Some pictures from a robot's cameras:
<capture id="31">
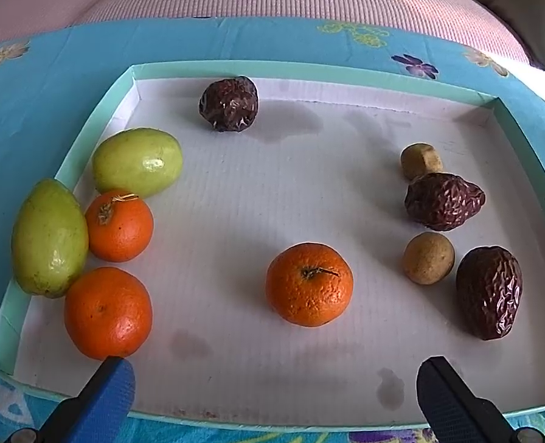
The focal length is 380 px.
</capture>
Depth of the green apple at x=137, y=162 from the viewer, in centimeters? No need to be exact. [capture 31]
Approx. 18 centimeters.

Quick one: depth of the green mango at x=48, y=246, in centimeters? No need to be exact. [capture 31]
Approx. 13 centimeters.

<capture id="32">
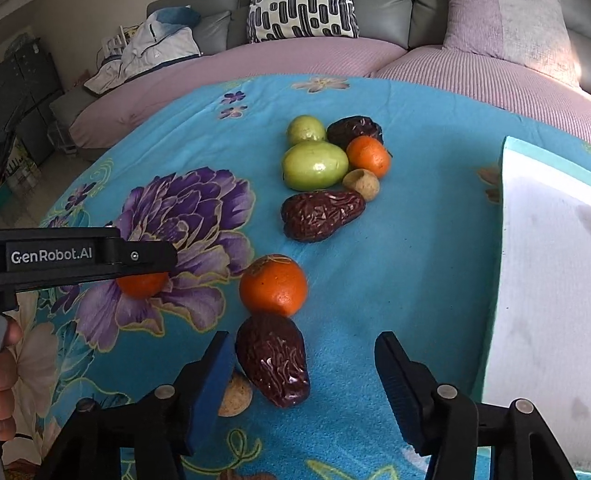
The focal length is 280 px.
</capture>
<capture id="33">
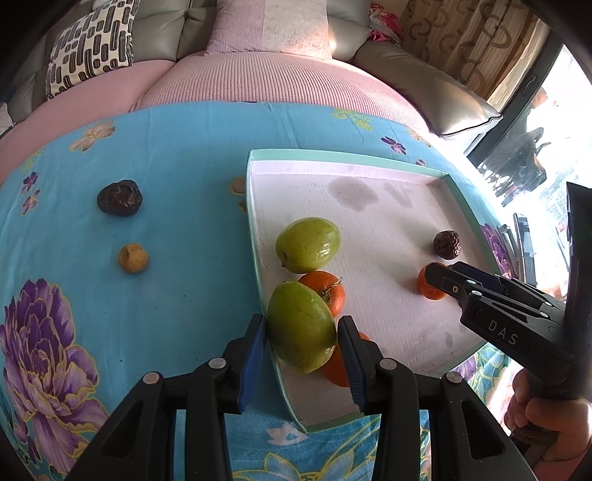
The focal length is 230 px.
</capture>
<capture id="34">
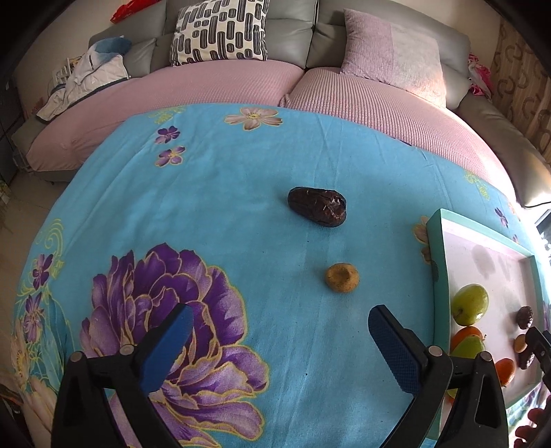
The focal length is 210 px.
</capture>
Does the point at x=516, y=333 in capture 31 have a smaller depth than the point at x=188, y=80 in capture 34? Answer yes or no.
Yes.

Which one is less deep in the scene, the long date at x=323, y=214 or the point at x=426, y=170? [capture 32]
The long date at x=323, y=214.

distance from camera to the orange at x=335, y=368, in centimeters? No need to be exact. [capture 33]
Approx. 13 centimeters.

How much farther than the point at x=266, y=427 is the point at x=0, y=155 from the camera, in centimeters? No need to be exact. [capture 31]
Approx. 12 centimeters.

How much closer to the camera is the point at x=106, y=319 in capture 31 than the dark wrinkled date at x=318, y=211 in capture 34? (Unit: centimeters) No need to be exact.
5 centimeters.

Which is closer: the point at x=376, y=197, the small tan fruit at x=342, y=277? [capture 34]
The small tan fruit at x=342, y=277.

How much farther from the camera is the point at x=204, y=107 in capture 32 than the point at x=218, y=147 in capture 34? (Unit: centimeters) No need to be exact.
15 centimeters.

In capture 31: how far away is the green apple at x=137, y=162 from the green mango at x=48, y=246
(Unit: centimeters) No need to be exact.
Approx. 7 centimeters.

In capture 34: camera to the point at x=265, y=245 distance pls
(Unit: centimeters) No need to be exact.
Approx. 18 centimeters.

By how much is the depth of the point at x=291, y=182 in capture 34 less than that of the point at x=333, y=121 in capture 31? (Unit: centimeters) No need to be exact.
3 centimeters.

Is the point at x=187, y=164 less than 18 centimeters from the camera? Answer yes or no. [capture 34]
No.

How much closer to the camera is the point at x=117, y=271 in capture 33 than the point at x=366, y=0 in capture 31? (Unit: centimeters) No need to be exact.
31 centimeters.

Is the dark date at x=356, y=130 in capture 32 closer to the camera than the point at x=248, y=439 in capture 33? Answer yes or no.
No.

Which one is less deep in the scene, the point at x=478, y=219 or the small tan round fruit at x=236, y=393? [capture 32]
The small tan round fruit at x=236, y=393.

